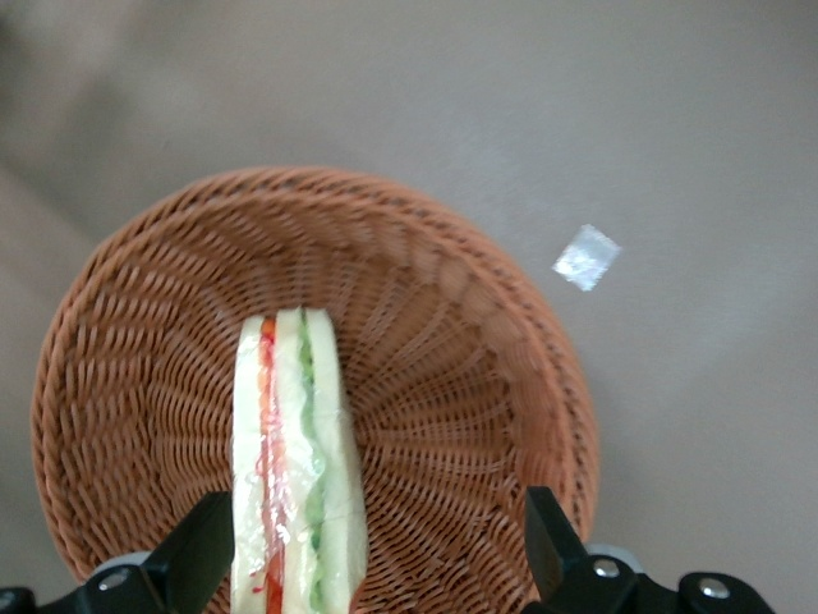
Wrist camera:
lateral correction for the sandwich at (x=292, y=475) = Left.
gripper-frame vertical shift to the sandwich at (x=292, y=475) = 2.5 cm down.
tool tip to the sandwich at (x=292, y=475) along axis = 4.6 cm.
